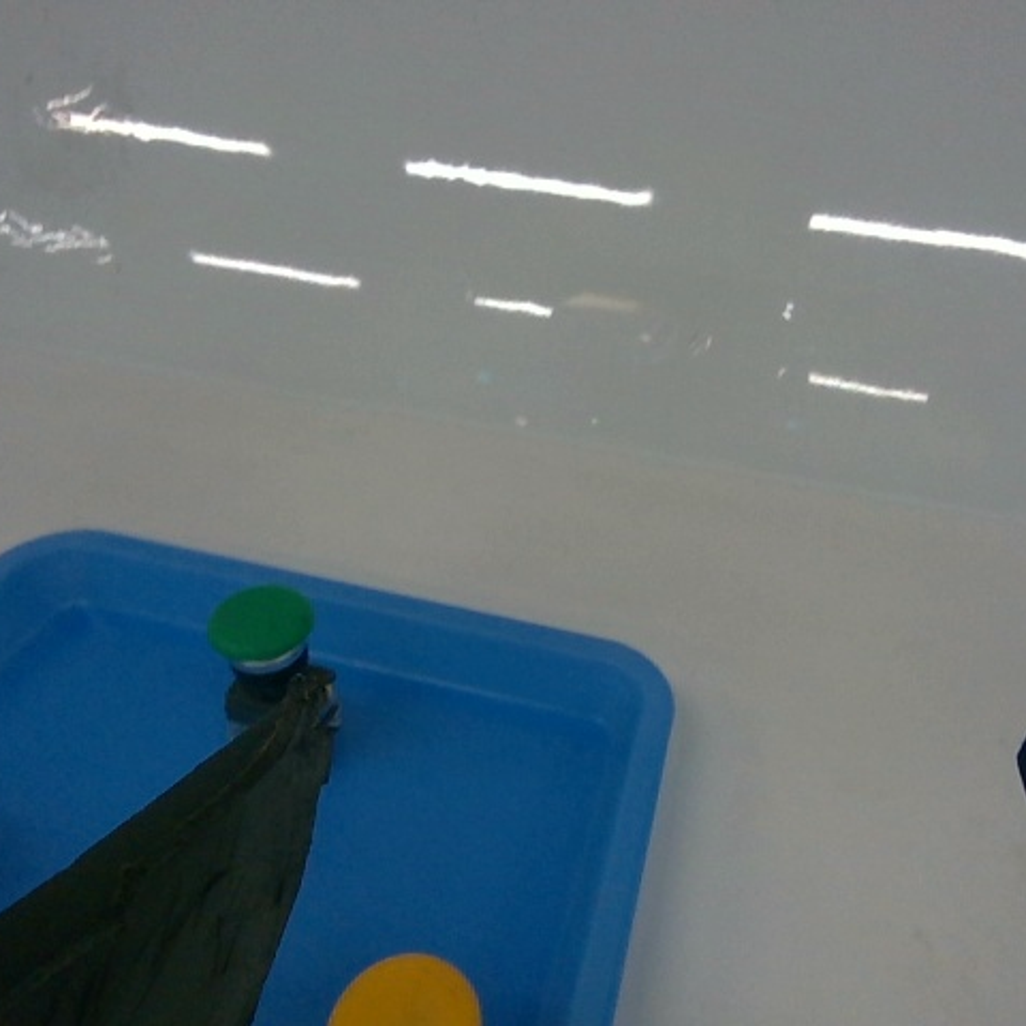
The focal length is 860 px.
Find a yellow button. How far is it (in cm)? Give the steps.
Location: (407, 992)
Opposite edges: (347, 989), (473, 989)
Apparent size = 473 - 347 = 126 px
True size: about 3.3 cm
Depth = focal length * true size / apparent size = 860 * 3.3 / 126 = 22.5 cm
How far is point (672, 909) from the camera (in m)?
0.331
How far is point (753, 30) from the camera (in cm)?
50.8
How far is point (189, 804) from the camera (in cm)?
7.6
